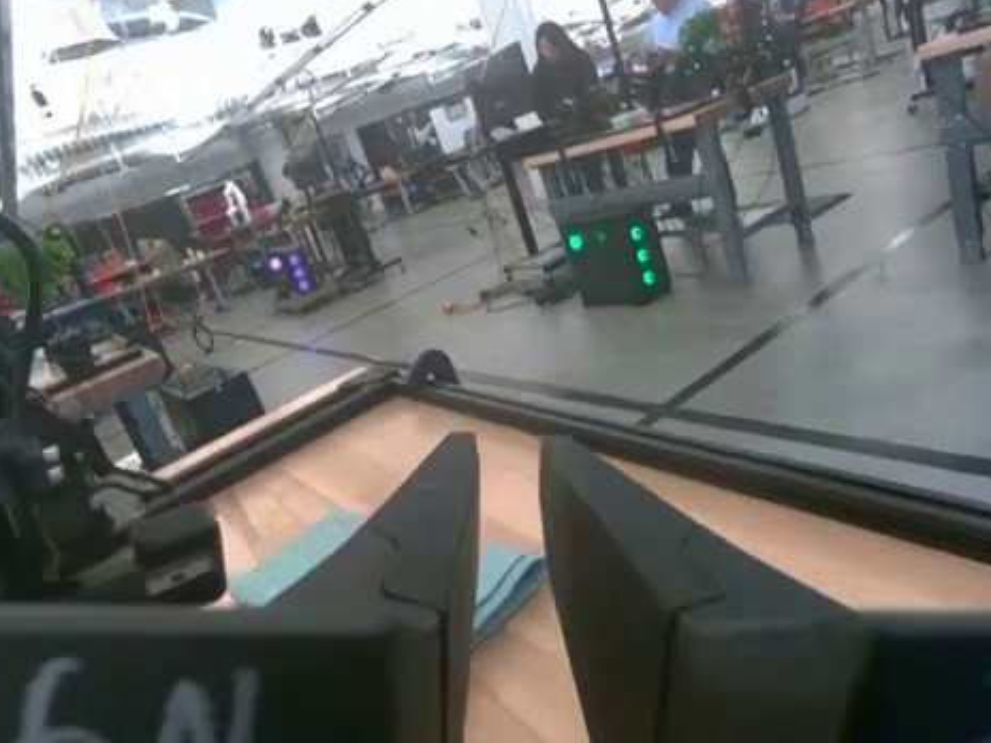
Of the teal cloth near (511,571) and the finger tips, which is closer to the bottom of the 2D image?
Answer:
The teal cloth near (511,571).
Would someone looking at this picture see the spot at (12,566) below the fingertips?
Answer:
Yes.
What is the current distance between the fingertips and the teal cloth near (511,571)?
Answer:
31.0 cm.
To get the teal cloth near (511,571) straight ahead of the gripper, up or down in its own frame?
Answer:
Down.
